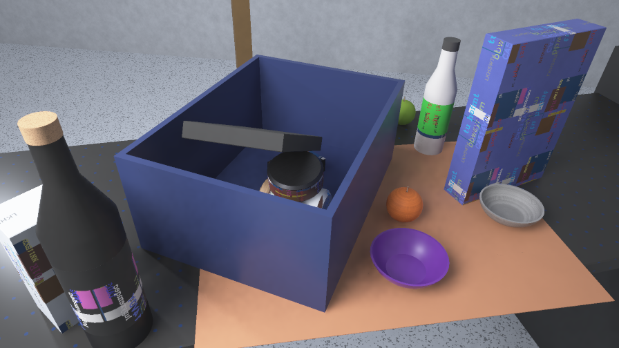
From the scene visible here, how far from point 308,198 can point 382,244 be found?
133 mm

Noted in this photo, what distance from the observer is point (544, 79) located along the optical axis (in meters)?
0.651

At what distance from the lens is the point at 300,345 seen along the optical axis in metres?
1.483

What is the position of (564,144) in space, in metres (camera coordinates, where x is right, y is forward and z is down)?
(0.557, 0.925, -0.064)

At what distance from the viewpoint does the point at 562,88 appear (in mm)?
687

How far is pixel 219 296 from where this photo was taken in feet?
1.904

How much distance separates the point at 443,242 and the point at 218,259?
35.0 cm

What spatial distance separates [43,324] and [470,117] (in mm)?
677

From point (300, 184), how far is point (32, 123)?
1.113ft

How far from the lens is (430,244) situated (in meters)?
0.634

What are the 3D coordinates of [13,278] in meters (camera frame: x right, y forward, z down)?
(-0.418, 0.598, 0.148)

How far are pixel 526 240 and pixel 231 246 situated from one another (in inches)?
18.48

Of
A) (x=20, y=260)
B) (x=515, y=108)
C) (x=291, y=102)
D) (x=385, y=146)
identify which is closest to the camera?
(x=20, y=260)

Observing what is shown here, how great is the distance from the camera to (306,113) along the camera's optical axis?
871mm

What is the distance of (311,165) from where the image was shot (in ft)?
2.079

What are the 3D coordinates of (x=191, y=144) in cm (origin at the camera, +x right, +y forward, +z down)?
(-19.3, 69.0, -4.8)

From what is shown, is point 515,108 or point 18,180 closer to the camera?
point 515,108

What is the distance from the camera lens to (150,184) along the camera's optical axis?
1.811ft

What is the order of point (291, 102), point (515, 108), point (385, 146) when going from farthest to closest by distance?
1. point (291, 102)
2. point (385, 146)
3. point (515, 108)

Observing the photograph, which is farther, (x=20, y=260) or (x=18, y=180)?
(x=18, y=180)

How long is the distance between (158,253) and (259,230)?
0.209 metres

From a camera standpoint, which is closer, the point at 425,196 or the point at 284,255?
the point at 284,255

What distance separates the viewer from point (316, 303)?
55.9cm
